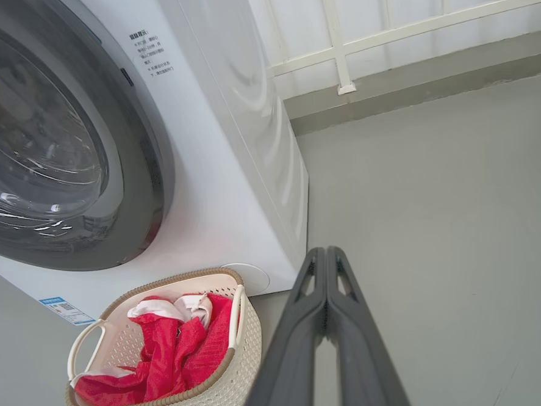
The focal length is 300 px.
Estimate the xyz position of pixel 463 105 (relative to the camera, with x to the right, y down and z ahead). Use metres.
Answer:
(0.662, -0.337, 0.947)

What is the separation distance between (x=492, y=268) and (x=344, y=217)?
348 millimetres

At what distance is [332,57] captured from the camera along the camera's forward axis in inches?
43.87

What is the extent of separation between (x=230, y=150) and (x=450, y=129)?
0.773m

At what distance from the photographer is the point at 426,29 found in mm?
1033

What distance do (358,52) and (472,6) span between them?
1.499 feet

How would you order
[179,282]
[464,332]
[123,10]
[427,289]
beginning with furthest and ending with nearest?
[179,282], [427,289], [464,332], [123,10]

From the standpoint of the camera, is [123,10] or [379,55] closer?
[123,10]

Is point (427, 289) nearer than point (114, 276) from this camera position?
Yes

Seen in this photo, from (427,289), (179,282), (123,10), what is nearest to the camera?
(123,10)

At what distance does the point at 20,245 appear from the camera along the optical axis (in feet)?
1.840

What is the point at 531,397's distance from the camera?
1.130ft

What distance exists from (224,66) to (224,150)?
0.444 ft

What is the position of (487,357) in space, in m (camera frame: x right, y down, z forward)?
(0.324, 0.234, 0.402)

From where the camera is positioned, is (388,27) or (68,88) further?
(388,27)

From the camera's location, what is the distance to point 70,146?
497 millimetres

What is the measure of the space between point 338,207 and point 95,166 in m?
0.545

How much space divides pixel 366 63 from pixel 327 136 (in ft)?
1.384

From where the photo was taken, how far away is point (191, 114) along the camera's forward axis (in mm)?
404

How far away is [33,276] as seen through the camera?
0.687m

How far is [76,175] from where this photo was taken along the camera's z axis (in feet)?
1.716

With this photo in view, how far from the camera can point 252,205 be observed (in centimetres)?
48.8

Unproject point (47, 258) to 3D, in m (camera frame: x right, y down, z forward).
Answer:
(-0.386, 0.097, 0.570)
